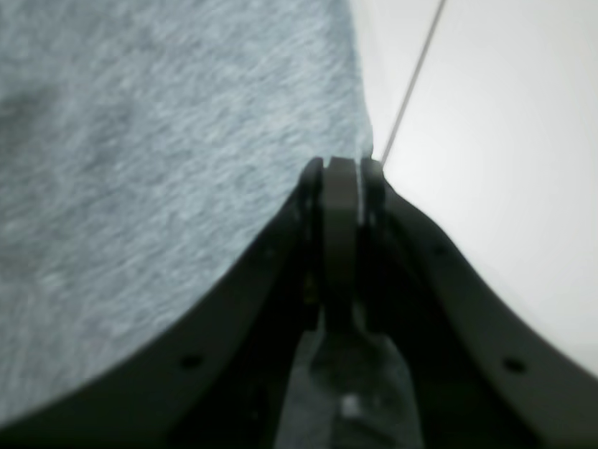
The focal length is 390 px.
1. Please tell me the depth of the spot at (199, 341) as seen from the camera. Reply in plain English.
From the viewpoint of this photo, the spot at (199, 341) is 0.062 m away.
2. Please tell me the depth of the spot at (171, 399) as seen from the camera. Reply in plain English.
From the viewpoint of this photo, the spot at (171, 399) is 0.052 m away.
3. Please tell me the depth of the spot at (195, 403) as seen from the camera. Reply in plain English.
From the viewpoint of this photo, the spot at (195, 403) is 0.051 m away.
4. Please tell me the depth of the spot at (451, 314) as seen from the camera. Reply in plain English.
From the viewpoint of this photo, the spot at (451, 314) is 0.061 m away.
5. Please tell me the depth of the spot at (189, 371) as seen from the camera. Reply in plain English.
From the viewpoint of this photo, the spot at (189, 371) is 0.057 m away.
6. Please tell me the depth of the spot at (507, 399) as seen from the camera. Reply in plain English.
From the viewpoint of this photo, the spot at (507, 399) is 0.046 m away.
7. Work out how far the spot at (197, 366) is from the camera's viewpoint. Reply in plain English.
Relative to the camera, the spot at (197, 366) sits at a depth of 0.058 m.
